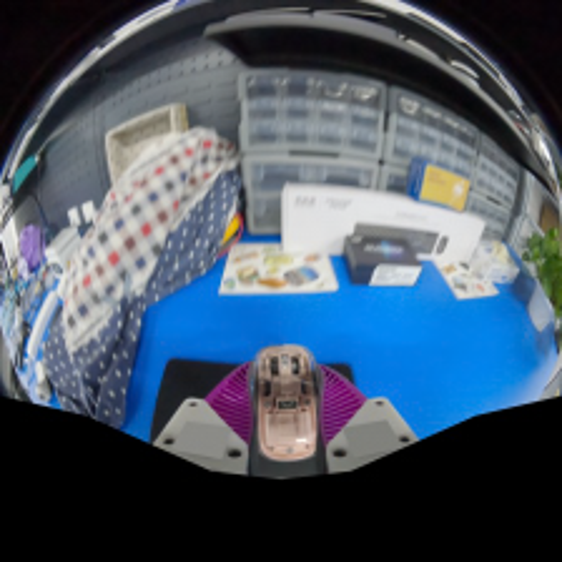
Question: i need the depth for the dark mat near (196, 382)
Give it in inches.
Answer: 10.1

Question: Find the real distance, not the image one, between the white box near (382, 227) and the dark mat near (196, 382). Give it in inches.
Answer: 17.1

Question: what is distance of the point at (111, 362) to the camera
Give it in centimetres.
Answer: 23.5

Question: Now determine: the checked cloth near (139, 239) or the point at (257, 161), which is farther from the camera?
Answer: point at (257, 161)

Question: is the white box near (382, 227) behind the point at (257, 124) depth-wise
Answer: Yes

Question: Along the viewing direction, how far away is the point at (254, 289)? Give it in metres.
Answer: 0.388

